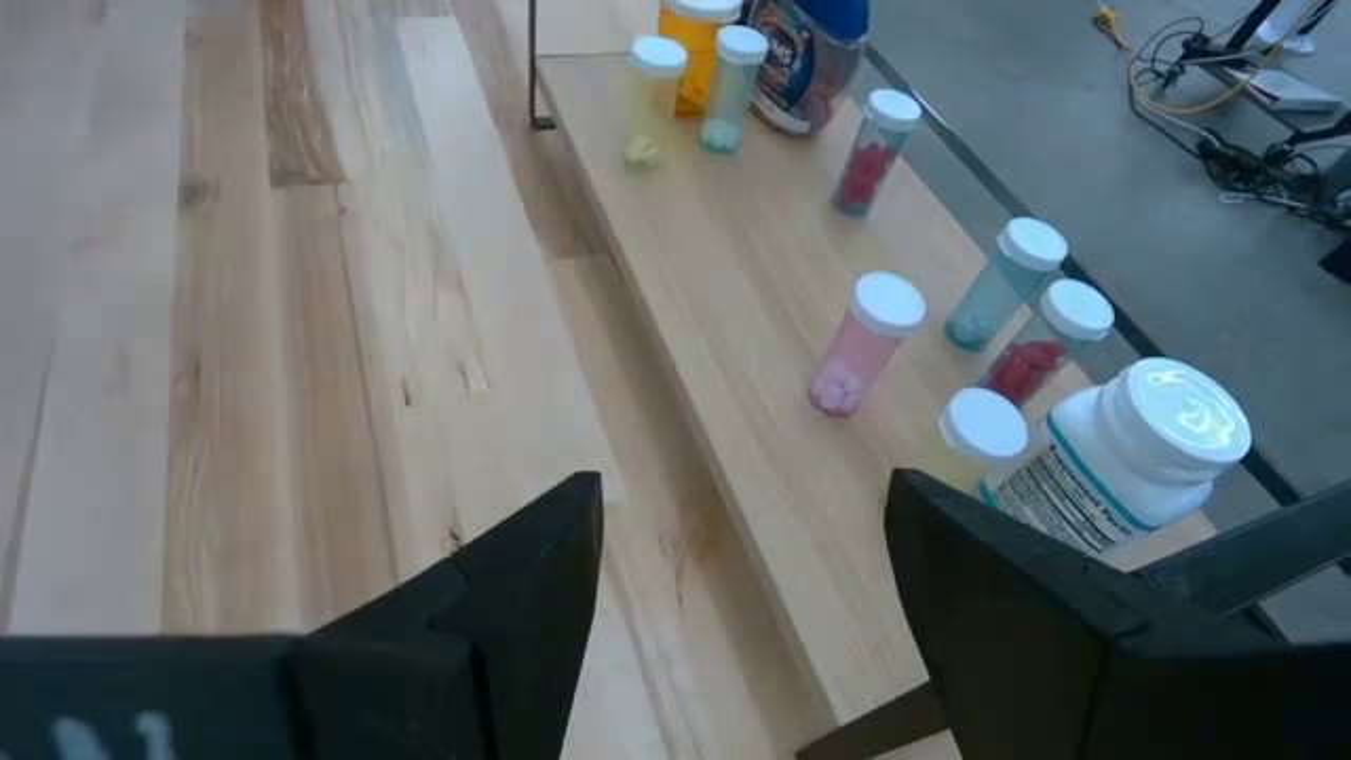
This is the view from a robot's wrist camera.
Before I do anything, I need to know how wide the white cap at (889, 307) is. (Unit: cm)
2.6 centimeters
